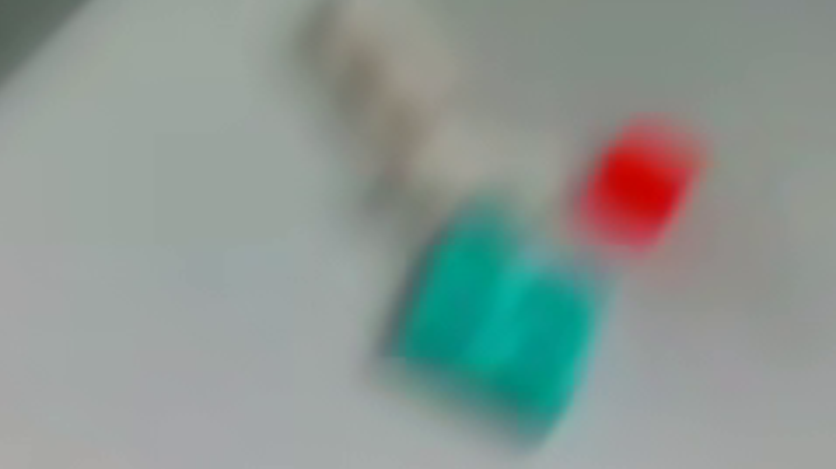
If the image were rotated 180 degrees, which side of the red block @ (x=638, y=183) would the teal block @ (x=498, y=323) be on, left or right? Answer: right
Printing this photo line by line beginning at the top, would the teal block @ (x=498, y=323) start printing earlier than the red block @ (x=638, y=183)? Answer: no
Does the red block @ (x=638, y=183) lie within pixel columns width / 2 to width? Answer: yes
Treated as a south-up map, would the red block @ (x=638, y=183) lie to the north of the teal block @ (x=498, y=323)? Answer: no
